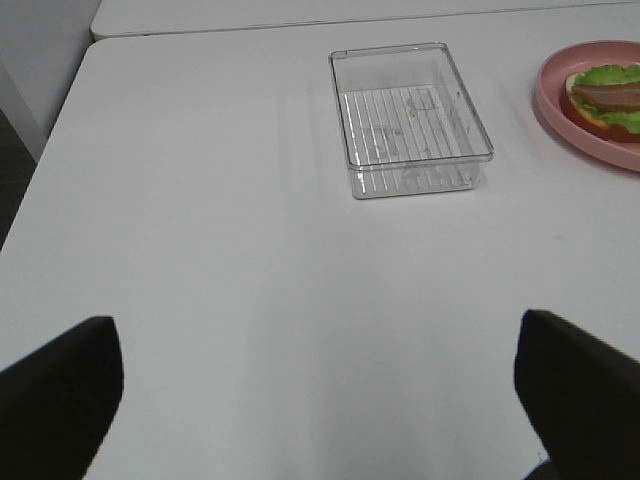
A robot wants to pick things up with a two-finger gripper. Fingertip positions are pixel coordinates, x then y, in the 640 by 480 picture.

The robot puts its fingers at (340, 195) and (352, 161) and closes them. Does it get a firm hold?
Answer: No

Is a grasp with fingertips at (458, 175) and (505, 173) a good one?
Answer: No

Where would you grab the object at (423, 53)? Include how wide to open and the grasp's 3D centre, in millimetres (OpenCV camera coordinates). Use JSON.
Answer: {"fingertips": [[434, 110], [478, 108]], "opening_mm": 47, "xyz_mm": [148, -116, 530]}

